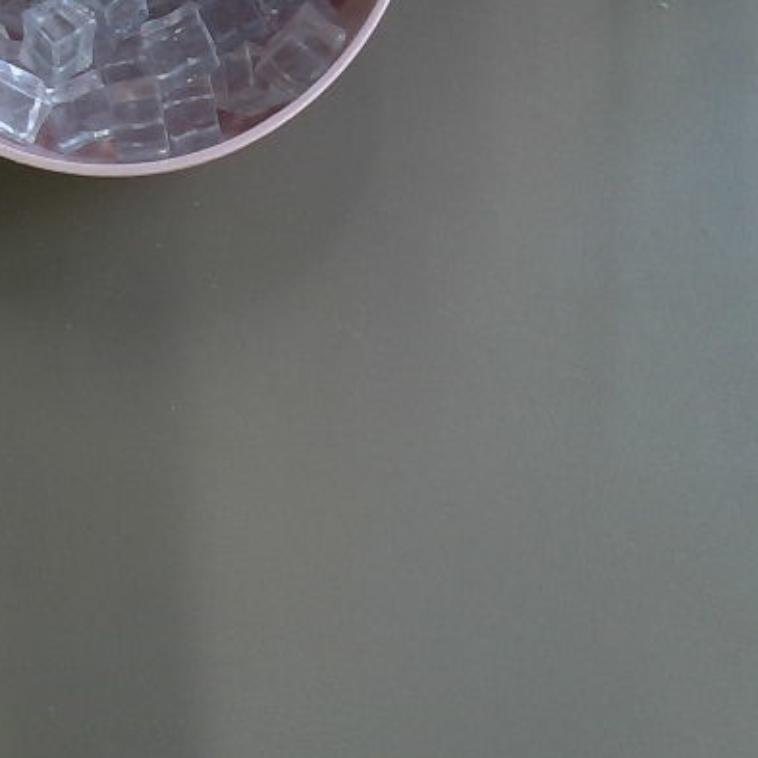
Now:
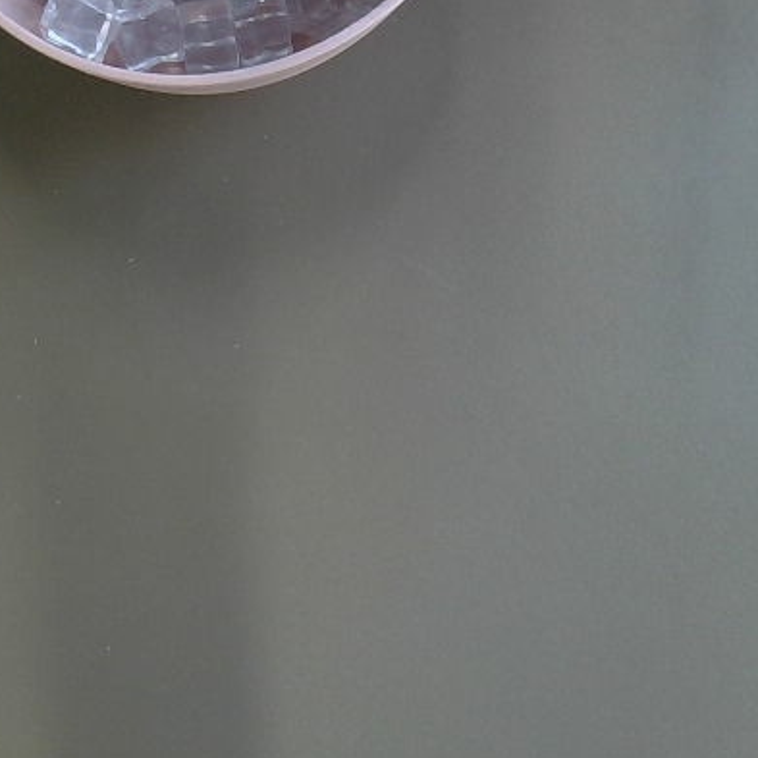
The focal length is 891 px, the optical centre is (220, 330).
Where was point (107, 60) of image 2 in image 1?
[39, 139]
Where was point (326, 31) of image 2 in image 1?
[252, 111]
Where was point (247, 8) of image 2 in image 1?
[175, 89]
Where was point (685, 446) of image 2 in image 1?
[604, 498]
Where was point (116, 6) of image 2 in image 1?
[47, 87]
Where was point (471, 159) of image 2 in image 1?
[396, 225]
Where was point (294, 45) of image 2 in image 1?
[220, 123]
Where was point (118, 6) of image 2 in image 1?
[49, 87]
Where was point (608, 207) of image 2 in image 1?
[526, 270]
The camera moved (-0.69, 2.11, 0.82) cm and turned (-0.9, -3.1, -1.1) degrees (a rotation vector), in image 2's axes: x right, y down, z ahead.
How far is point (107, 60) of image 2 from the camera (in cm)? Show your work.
In image 1: (39, 139)
Lens distortion: small
Without the rotation = (39, 139) rotated by (0.9, 3.1, 1.1) degrees = (92, 123)
Parallax in y = 123 - 60 = 63 px
Pixels from centre = 123 - 330 = -207 px
Depth = (focal length · move down - pixels from centre · move ahead) / parallax = (891 · 2.11 - (-207) · 0.82) / 63 = (1880.01 - (-169.74)) / 63 = 2049.75 / 63 = 32.5 cm
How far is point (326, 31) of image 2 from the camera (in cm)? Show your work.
In image 1: (252, 111)
Lens distortion: small
Without the rotation = (252, 111) rotated by (0.9, 3.1, 1.1) degrees = (305, 96)
Parallax in y = 96 - 31 = 65 px
Pixels from centre = 96 - 330 = -234 px
Depth = (focal length · move down - pixels from centre · move ahead) / parallax = (891 · 2.11 - (-234) · 0.82) / 65 = (1880.01 - (-191.88)) / 65 = 2071.89 / 65 = 31.9 cm
